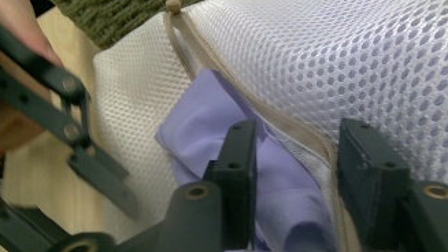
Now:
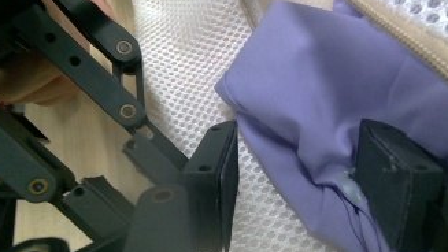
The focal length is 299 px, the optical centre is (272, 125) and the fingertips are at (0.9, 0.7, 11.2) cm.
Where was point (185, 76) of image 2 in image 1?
[137, 126]
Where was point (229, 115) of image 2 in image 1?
[170, 158]
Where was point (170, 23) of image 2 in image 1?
[125, 82]
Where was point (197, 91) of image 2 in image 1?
[146, 139]
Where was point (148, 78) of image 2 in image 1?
[106, 130]
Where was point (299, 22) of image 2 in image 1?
[218, 87]
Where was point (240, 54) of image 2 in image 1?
[174, 109]
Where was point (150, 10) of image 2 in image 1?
[108, 70]
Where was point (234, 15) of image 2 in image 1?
[177, 72]
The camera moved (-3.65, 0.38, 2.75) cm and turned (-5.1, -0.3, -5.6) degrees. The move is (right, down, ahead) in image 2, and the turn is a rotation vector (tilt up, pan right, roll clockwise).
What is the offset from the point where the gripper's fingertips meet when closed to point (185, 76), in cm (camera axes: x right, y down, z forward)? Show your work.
Match in image 1: (137, 126)
Lens distortion: small
With the camera's turn undone = (137, 126) rotated by (5.1, 0.3, 5.6) degrees = (140, 86)
Disparity in x = 140 - 185 = -45 px
Pixels from centre = 140 - 272 = -132 px
Depth = (focal length * move right - pixels from centre * move ahead) / disparity = (299 * (-3.65) - (-132) * 2.75) / (-45) = (-1091.35 - (-363)) / (-45) = -728.35 / (-45) = 16.2 cm
Right of the camera = (x - centre x) * depth / focal length = (185 - 272) * 16.2 / 299 = -4.7 cm
Down from the camera = (y - centre y) * depth / focal length = (76 - 125) * 16.2 / 299 = -2.7 cm
Offset = (right, down, depth) - fingertips = (-4.7, -2.7, 16.2) - (0.9, 0.7, 11.2) = (-5.6, -3.4, 5.0) cm
If I closed now, would that point be between the fingertips? no
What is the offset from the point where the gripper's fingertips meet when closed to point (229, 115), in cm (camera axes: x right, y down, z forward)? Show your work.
Match in image 1: (170, 158)
Lens distortion: small
With the camera's turn undone = (170, 158) rotated by (5.1, 0.3, 5.6) degrees = (171, 121)
Disparity in x = 171 - 229 = -58 px
Pixels from centre = 171 - 272 = -101 px
Depth = (focal length * move right - pixels from centre * move ahead) / disparity = (299 * (-3.65) - (-101) * 2.75) / (-58) = (-1091.35 - (-277.75)) / (-58) = -813.6 / (-58) = 14.0 cm
Right of the camera = (x - centre x) * depth / focal length = (229 - 272) * 14.0 / 299 = -2.0 cm
Down from the camera = (y - centre y) * depth / focal length = (115 - 125) * 14.0 / 299 = -0.5 cm
Offset = (right, down, depth) - fingertips = (-2.0, -0.5, 14.0) - (0.9, 0.7, 11.2) = (-2.9, -1.2, 2.8) cm
If I closed now, would that point be between the fingertips? no
